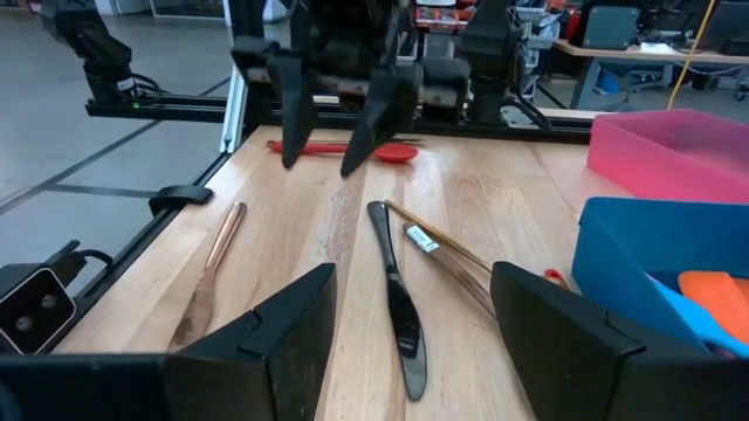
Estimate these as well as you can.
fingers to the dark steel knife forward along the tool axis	0.156 m.
